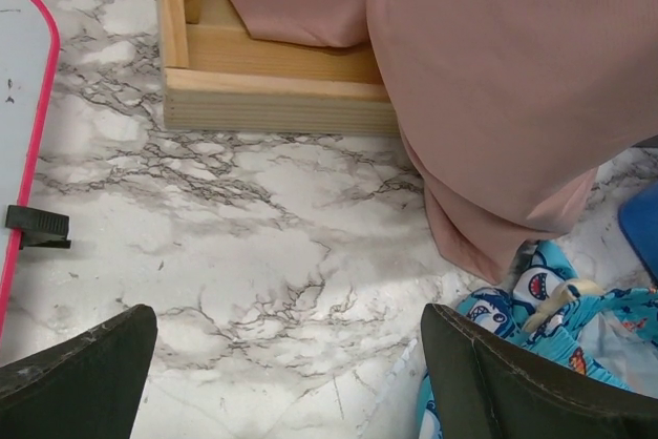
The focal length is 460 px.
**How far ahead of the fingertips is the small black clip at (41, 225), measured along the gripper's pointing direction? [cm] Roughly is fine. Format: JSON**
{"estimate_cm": 10}

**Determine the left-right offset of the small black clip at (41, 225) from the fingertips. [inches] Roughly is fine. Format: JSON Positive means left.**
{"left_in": 6}

